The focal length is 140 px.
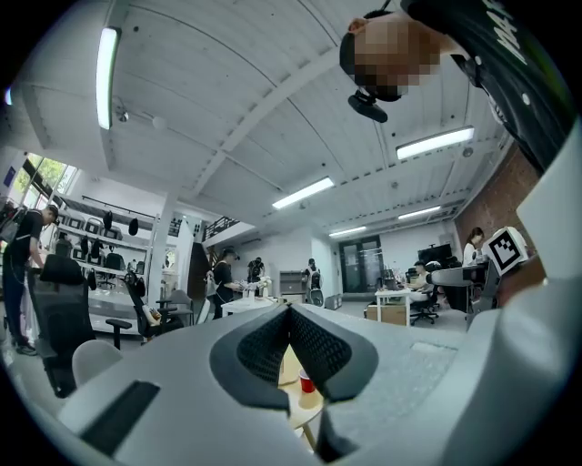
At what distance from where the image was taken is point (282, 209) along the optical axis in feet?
12.464

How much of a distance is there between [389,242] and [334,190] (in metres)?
4.008

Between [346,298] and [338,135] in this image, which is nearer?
[338,135]

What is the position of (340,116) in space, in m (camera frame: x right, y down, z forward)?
(0.623, -1.480, 1.349)

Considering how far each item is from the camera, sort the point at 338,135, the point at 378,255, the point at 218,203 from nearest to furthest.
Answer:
the point at 338,135
the point at 218,203
the point at 378,255

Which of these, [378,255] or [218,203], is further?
[378,255]

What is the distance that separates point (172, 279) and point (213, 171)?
174.76 inches

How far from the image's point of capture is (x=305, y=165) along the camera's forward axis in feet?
7.214

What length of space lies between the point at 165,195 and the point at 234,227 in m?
3.141

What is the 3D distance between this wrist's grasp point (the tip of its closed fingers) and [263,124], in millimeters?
2038

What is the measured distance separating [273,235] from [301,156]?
12.153 feet

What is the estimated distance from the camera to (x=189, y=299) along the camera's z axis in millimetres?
2285

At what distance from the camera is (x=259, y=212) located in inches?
152.22

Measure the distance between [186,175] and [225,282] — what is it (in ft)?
7.156

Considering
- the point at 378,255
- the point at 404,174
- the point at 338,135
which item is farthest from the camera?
the point at 378,255

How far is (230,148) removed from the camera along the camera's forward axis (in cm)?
160.1

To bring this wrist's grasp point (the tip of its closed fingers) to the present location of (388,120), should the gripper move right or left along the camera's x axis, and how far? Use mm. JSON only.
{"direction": "right", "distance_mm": 1299}

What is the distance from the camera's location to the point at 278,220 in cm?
433.0

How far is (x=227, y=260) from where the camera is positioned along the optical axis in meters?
2.079

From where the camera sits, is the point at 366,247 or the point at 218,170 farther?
the point at 366,247

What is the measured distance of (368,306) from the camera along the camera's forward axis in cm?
224.7

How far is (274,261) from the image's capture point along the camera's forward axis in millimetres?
5101

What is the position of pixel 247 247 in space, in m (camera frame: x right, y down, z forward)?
(-1.947, 0.574, 6.108)

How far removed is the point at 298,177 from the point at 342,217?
93.52 inches

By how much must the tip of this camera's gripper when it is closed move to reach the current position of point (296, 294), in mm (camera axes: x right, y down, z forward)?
(174, 1666, 3652)

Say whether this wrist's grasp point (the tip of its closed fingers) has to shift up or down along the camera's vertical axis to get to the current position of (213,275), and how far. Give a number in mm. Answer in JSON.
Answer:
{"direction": "down", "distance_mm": 553}

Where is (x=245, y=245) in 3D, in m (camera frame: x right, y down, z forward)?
(-2.074, 0.502, 6.230)
